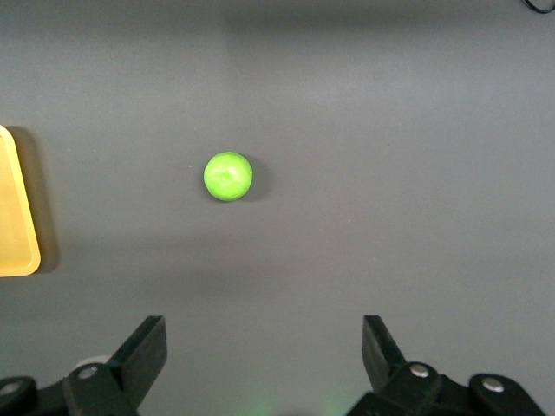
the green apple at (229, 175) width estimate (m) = 0.075
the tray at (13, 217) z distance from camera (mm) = 589
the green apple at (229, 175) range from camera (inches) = 19.8
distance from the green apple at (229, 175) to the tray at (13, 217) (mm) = 411
